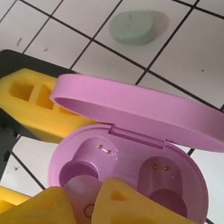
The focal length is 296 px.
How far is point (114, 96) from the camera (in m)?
0.083
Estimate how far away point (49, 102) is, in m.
0.130
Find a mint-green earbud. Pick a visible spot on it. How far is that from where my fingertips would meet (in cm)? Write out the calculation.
Where the fingertips would meet: pixel (83, 202), depth ≈ 9.3 cm
Mint-green earbud: pixel (138, 28), depth ≈ 36.9 cm
Forward = object depth - fingertip depth = 36.9 - 9.3 = 27.6 cm
Right of the fingertips ≈ 7.5 cm
Down from the fingertips ≈ -11.6 cm
Straight-line distance = √(forward² + right² + down²) = √(27.6² + 7.5² + (-11.6)²) = 30.9 cm
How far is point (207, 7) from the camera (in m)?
0.363
